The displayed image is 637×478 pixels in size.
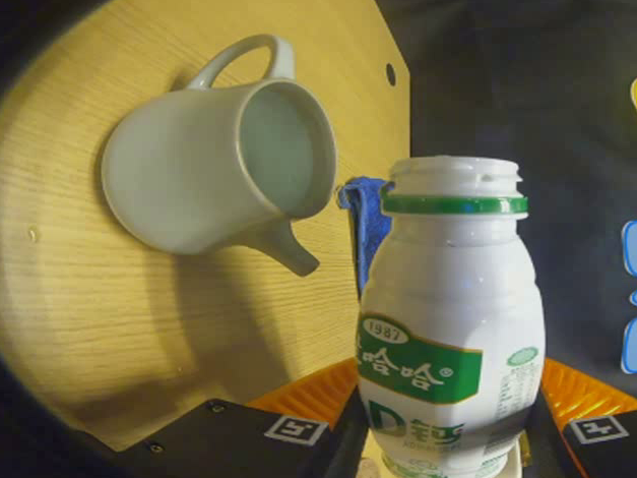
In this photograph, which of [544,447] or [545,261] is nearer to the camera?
[544,447]

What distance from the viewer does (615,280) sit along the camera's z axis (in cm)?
31.9

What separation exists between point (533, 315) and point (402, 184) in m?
0.059

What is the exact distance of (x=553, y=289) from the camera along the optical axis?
1.256 ft

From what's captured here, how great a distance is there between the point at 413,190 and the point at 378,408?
8.3 centimetres

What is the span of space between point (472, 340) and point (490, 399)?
2.8 centimetres

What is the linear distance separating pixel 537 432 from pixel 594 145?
56.5 centimetres

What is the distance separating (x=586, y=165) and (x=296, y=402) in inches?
22.62

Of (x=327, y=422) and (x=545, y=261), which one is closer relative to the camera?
(x=327, y=422)

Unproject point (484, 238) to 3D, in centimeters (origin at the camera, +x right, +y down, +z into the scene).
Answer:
(4.2, 0.0, 7.1)

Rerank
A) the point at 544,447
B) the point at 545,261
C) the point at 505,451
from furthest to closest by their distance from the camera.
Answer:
1. the point at 545,261
2. the point at 505,451
3. the point at 544,447

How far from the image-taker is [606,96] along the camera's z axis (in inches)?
12.59

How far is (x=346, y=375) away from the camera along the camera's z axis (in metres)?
0.119

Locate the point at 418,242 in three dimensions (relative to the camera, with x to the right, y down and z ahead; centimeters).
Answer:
(2.7, 0.1, 7.9)

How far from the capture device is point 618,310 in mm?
308

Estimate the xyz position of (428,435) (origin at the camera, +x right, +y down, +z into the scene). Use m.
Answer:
(0.029, 0.074, 0.077)

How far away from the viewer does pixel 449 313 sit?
7.0 centimetres

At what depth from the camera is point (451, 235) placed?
7.4cm

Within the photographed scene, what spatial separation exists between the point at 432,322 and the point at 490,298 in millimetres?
17

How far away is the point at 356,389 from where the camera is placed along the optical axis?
109 millimetres

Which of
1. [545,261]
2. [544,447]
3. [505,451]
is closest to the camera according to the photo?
[544,447]

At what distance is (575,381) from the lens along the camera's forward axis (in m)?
0.074
